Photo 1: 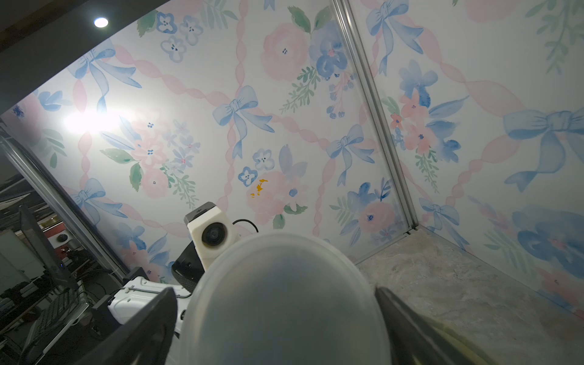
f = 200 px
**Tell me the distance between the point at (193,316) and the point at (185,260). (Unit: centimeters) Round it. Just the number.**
18

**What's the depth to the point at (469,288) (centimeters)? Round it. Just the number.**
52

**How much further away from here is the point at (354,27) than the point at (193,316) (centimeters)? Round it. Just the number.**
52

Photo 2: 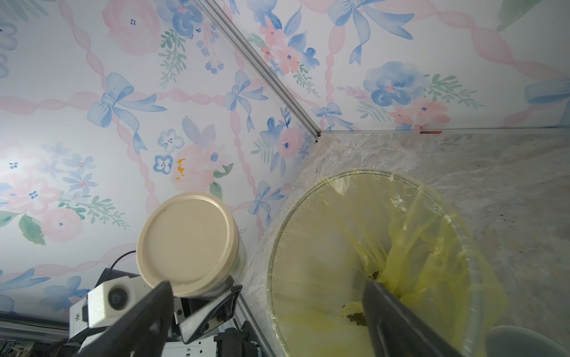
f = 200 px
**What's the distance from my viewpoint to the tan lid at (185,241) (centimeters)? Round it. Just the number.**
16

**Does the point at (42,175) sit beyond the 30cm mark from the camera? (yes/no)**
yes

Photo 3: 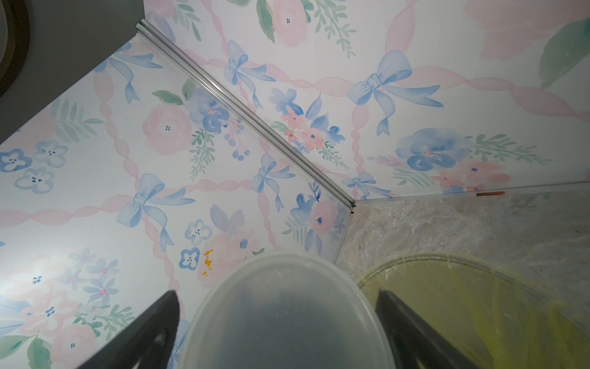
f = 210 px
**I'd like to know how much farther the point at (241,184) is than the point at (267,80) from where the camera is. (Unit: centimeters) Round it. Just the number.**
12

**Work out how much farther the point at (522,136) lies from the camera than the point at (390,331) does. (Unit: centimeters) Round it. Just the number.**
31

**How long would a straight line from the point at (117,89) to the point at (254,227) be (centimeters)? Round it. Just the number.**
54

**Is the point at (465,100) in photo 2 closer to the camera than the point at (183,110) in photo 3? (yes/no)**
yes

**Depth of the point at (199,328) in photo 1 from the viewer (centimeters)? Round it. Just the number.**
8

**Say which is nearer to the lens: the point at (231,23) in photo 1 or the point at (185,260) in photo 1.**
point at (185,260) in photo 1

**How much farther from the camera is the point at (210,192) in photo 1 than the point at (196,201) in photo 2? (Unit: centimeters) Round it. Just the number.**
49

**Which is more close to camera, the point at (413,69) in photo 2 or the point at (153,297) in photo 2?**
point at (153,297) in photo 2

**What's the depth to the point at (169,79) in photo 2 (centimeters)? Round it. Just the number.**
61

